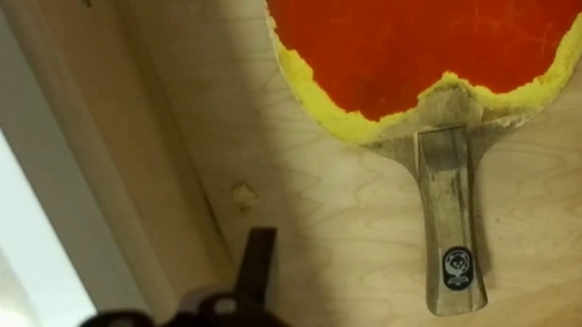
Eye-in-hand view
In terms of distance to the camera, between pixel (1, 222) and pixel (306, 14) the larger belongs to pixel (306, 14).
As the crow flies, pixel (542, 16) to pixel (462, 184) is 3.4 inches.
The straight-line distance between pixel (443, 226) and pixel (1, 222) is 7.8 inches.
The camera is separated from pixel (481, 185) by 11.9 inches.
